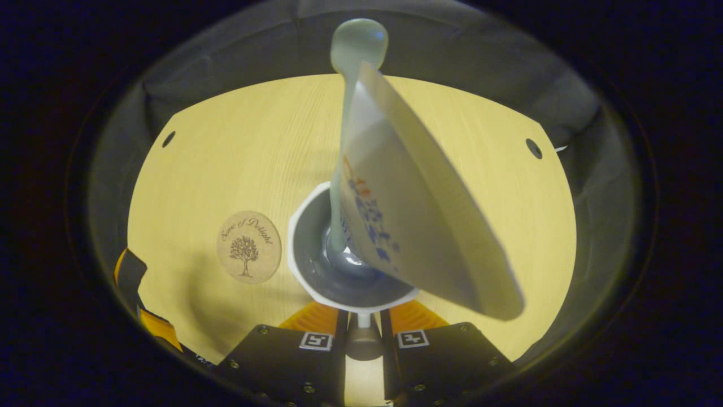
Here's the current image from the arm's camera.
depth check: the point at (245,193) vs the cup at (308,265), which is farther
Use a full sentence. In terms of distance to the camera, between the point at (245,193) and the cup at (308,265) the larger belongs to the point at (245,193).
Would you say the coaster at (249,247) is behind the point at (325,107), depth-wise, from the camera's view? Yes or no? no
What's the distance to the point at (323,150) from the camera position? Roughly is fine. Use a full sentence. In camera coordinates, the point at (323,150) has a depth of 20 centimetres.
How much distance separates the camera from the point at (274,293)? Roughly is fine. Use a full sentence. In this image, the depth of the point at (274,293) is roughly 16 centimetres.
nearer the camera? the point at (446,83) or the point at (223,144)
Use a full sentence. Depth-wise, of the point at (446,83) and the point at (223,144), the nearer is the point at (223,144).
Quick one: depth of the point at (395,296)? Roughly is fine. Use a full sentence. Measured from the camera, the point at (395,296) is 8 centimetres away.
How far from the coaster at (249,247) is the cup at (308,265)? Roughly is fine. Use a full sentence. Going straight from the cup at (308,265) to the coaster at (249,247) covers 12 centimetres.
